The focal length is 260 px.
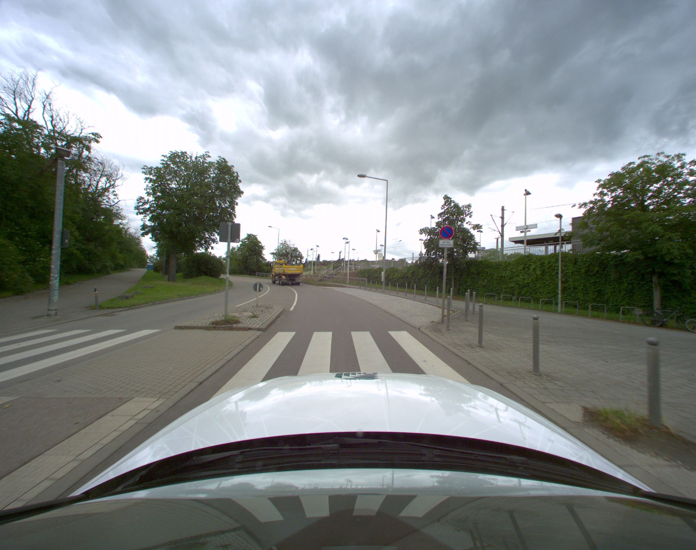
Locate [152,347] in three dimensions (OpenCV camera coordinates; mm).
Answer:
(-4255, 1539, 5519)

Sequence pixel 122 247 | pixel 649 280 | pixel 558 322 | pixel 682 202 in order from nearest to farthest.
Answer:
pixel 558 322
pixel 682 202
pixel 649 280
pixel 122 247

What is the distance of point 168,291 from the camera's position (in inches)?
685

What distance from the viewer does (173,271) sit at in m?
27.0

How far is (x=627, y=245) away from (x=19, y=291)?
1279 inches

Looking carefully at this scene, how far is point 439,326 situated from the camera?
7.50m

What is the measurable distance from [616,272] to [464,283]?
34.0 feet

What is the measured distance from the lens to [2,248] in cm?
1246

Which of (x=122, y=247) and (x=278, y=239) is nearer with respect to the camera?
(x=278, y=239)

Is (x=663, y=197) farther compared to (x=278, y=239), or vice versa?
(x=278, y=239)

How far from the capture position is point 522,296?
2080 cm

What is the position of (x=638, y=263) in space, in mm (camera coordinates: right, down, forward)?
(16651, -591, 15196)

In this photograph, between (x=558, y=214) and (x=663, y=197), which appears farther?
(x=558, y=214)

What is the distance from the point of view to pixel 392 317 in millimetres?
9209

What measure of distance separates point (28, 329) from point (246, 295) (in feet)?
37.7

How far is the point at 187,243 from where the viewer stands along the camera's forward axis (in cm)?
2814

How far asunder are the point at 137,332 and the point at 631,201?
21.4 meters

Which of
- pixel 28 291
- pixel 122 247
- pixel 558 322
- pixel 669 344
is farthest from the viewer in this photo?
pixel 122 247

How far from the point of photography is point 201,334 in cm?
665

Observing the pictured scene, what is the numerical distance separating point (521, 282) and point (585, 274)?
12.5 feet

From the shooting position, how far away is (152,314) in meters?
9.99

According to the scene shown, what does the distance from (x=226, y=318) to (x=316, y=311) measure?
4149 millimetres

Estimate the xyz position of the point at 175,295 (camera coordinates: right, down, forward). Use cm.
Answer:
(-1059, 130, 1556)
